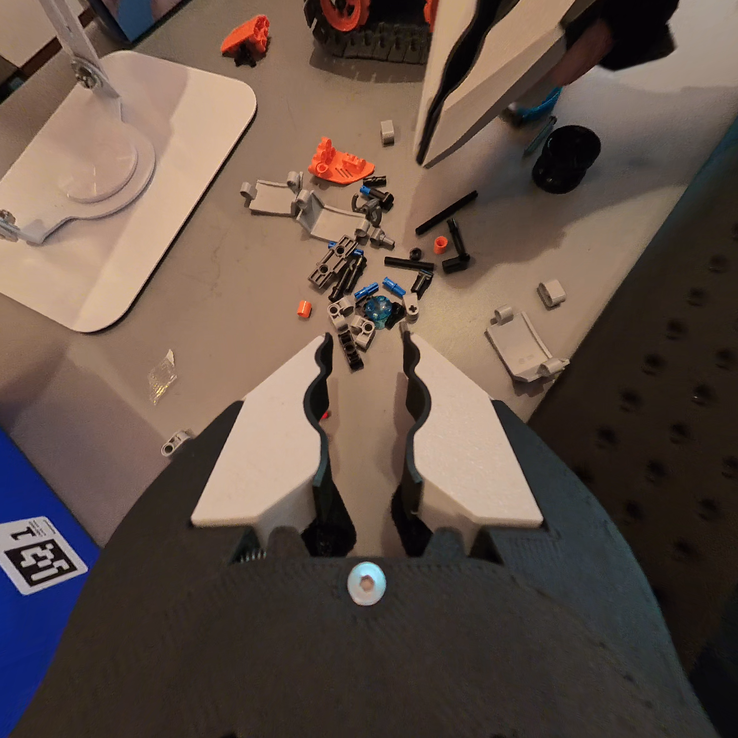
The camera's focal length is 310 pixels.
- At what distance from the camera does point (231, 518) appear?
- about 6.2 cm
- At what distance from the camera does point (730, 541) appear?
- about 12.9 cm
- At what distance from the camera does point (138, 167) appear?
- about 23.0 cm
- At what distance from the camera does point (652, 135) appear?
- about 19.9 cm
